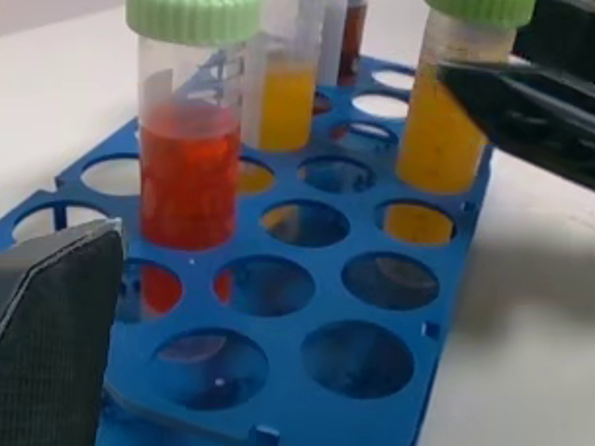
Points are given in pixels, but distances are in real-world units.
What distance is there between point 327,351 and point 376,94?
16.5 centimetres

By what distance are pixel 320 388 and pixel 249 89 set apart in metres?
0.125

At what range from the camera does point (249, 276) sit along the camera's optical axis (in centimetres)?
22.8

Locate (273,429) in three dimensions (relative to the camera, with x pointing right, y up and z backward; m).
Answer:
(-0.005, -0.044, -0.170)

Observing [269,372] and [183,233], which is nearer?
[269,372]

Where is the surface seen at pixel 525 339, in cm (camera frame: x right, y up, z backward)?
(7.9, -4.0, -27.1)

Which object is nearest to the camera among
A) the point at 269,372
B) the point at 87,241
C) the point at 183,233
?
the point at 87,241

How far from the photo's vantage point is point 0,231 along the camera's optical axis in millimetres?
223

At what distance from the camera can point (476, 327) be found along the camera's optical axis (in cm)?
27.5

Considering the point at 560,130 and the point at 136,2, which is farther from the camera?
the point at 560,130

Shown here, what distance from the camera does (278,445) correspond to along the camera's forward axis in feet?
0.548

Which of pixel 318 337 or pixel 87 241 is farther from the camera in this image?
pixel 318 337

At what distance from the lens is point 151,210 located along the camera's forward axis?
8.62 inches

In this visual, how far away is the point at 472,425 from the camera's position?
0.768 ft

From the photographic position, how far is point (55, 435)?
7.8 cm

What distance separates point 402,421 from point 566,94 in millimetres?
113

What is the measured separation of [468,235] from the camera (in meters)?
0.243

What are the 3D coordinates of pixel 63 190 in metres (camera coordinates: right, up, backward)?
(-0.073, 0.010, -0.242)

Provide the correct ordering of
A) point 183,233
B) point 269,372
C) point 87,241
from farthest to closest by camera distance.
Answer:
point 183,233
point 269,372
point 87,241

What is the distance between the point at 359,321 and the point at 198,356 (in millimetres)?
42

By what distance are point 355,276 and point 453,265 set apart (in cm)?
2.9

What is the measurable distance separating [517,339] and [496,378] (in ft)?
0.077

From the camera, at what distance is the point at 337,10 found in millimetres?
318
